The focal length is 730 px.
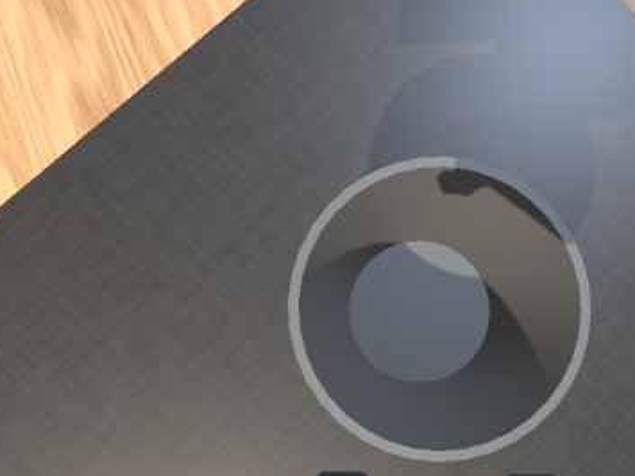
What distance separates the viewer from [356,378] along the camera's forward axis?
250 mm

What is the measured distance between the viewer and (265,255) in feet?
0.98

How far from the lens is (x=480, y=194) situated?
22.9 cm

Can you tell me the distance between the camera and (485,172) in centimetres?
21.4

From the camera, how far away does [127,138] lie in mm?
307

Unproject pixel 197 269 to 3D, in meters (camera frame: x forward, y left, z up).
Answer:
(0.299, 0.046, -0.013)

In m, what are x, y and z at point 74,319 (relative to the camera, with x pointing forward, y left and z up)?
(0.299, 0.093, -0.032)

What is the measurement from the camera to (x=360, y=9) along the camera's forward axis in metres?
0.31

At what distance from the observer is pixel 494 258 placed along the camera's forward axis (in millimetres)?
265

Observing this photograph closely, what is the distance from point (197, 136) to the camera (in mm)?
305

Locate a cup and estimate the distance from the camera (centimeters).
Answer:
(439, 308), 28.8 centimeters
